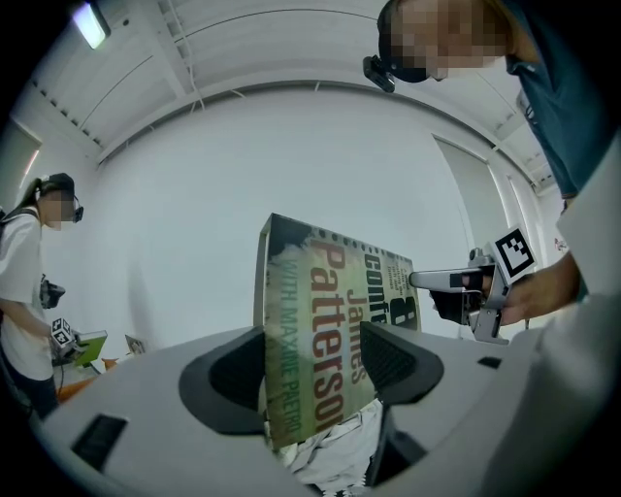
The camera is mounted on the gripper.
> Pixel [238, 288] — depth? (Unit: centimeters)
57
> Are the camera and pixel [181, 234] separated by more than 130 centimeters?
No.
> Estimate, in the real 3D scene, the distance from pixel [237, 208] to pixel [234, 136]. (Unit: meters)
0.55
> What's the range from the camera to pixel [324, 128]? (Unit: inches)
30
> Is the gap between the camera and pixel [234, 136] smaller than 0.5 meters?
No.
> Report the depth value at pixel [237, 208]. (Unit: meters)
0.64
